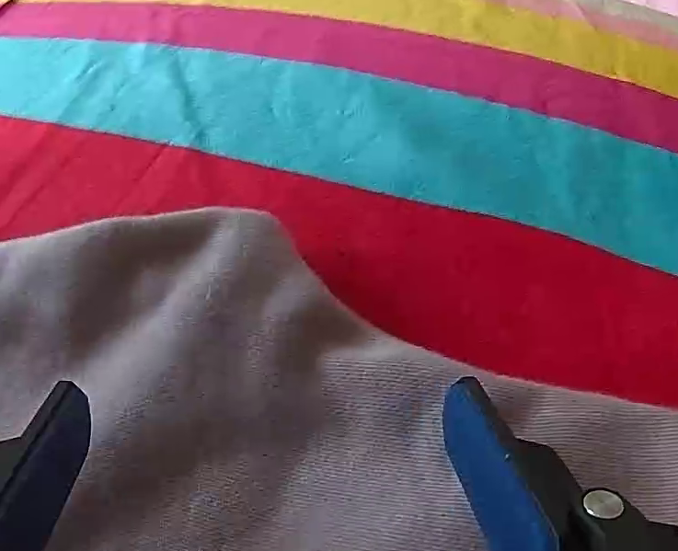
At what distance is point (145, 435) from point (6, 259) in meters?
0.071

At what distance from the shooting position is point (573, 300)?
16.2cm

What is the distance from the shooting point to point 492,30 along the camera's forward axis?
0.804 feet

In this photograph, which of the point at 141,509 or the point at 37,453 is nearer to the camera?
the point at 37,453

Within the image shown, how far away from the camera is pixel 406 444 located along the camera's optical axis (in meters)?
0.124

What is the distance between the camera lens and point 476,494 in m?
0.099

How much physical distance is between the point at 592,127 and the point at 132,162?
0.182 m

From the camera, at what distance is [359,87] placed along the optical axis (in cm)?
22.1

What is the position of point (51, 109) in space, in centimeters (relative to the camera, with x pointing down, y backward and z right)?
(-7.5, -22.6, -12.9)

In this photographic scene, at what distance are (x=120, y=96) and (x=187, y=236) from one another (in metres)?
0.115

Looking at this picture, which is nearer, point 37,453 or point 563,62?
point 37,453

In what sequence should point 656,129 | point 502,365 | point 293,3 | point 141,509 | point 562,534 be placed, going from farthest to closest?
point 293,3, point 656,129, point 502,365, point 141,509, point 562,534

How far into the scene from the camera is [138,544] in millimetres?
117

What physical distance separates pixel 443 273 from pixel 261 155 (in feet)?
0.262

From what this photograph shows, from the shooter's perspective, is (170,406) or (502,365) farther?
(502,365)

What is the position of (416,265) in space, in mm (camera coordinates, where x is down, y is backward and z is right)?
(-3, -172, 24)

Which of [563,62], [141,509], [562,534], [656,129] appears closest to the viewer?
[562,534]

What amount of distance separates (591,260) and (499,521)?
0.109m

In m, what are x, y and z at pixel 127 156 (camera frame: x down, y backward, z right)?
(-0.046, -0.204, -0.081)

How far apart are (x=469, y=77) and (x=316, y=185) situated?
88 mm

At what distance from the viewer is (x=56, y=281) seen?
14.4cm

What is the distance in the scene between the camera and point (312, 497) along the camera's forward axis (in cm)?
12.2

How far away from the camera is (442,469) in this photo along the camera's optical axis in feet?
0.393
